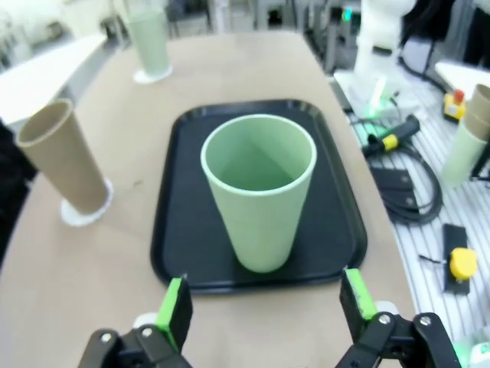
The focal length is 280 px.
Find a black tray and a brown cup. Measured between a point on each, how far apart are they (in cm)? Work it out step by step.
Black tray: pixel (191, 244), depth ≈ 33.7 cm
Brown cup: pixel (51, 141), depth ≈ 25.6 cm
Gap across the image ≈ 19.4 cm
Depth gap = 33.7 − 25.6 = 8.1 cm
Distance = √(gap across the image² + depth gap²) = √(19.4² + 8.1²) = 21.0 cm
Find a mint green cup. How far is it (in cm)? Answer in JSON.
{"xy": [257, 157], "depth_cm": 26.1}
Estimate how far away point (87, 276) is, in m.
0.314
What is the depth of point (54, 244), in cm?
34.5
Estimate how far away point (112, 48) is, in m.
2.948
